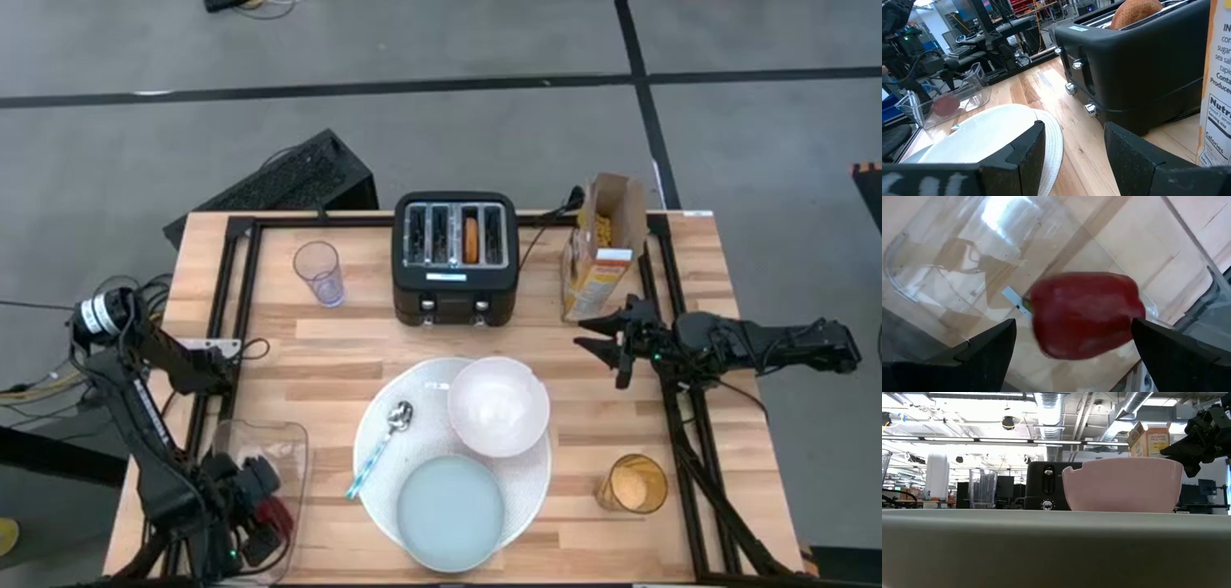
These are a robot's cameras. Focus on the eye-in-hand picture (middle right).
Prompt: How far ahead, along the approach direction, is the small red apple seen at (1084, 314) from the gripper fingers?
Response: 0.6 centimetres.

